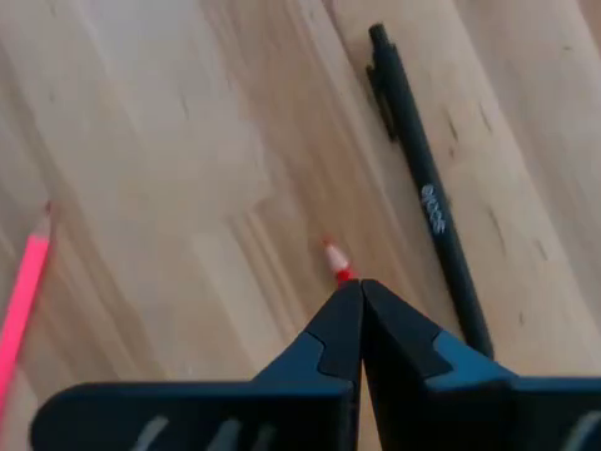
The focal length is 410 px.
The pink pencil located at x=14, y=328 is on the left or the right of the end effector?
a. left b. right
a. left
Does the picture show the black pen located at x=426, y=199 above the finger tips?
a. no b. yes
b. yes
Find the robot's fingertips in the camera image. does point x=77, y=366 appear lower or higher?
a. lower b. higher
a. lower
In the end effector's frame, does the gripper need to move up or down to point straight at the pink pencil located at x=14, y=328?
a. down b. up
a. down
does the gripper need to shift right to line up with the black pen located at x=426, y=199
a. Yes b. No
a. Yes
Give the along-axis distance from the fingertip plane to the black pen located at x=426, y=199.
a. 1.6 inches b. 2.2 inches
b. 2.2 inches
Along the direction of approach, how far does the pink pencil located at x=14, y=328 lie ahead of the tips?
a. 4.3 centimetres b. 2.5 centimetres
a. 4.3 centimetres
